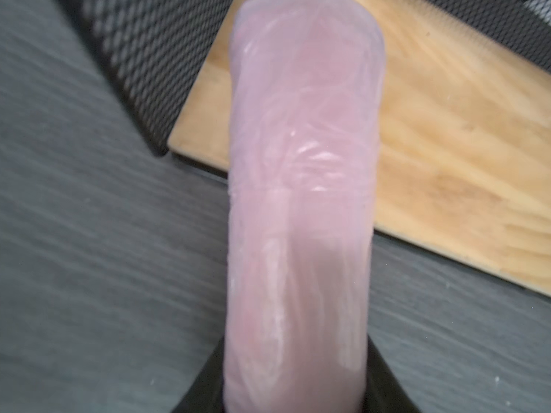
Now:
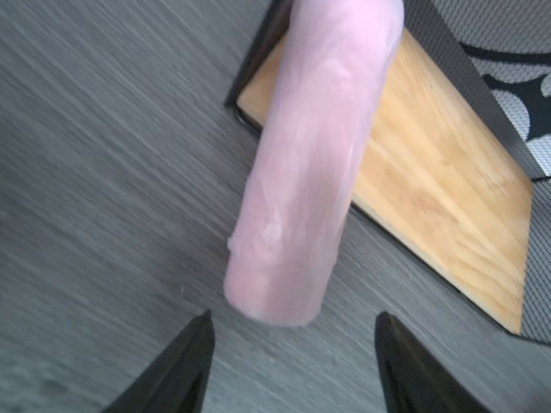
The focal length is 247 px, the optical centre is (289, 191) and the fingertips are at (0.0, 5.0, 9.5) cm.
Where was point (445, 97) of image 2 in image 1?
[451, 41]
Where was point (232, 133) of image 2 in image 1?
[178, 184]
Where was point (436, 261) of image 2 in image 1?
[479, 261]
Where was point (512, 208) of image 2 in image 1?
out of view
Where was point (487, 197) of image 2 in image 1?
[538, 151]
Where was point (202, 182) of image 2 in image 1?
[153, 252]
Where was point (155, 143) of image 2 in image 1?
[90, 226]
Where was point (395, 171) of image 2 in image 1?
[395, 162]
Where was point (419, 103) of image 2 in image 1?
[415, 62]
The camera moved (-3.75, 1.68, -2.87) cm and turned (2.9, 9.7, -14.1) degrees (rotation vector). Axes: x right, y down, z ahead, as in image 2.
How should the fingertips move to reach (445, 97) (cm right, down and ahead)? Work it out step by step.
Same point in image 1: (451, 41)
Lens distortion: small
Corrected for the turn = (451, 41) rotated by (-2.9, -9.7, 14.1) degrees = (420, 104)
Parallax in x = 420 - 445 = -25 px
Pixels from centre = 420 - 289 = 131 px
Depth = (focal length · move right - pixels from centre · move ahead) / parallax = (247 · (-3.75) - 131 · (-2.87)) / (-25) = (-926.25 - (-375.97)) / (-25) = -550.28 / (-25) = 22.0 cm
Right of the camera ≈ 13.9 cm
Down from the camera ≈ -7.8 cm
Offset = (right, down, depth) - fingertips = (13.9, -7.8, 22.0) - (0.0, 5.0, 9.5) = (13.9, -12.8, 12.5) cm
Would the fingertips close on that exact spot? no
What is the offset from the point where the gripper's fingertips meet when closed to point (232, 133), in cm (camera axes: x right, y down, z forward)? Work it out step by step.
Same point in image 1: (178, 184)
Lens distortion: small
Corrected for the turn = (178, 184) rotated by (-2.9, -9.7, 14.1) degrees = (128, 162)
Parallax in x = 128 - 232 = -104 px
Pixels from centre = 128 - 289 = -161 px
Depth = (focal length · move right - pixels from centre · move ahead) / parallax = (247 · (-3.75) - (-161) · (-2.87)) / (-104) = (-926.25 - 462.07) / (-104) = -1388.32 / (-104) = 13.3 cm
Right of the camera = (x - centre x) · depth / focal length = (232 - 289) · 13.3 / 247 = -3.1 cm
Down from the camera = (y - centre y) · depth / focal length = (133 - 191) · 13.3 / 247 = -3.1 cm
Offset = (right, down, depth) - fingertips = (-3.1, -3.1, 13.3) - (0.0, 5.0, 9.5) = (-3.1, -8.1, 3.8) cm
Would the fingertips close on that exact spot? no
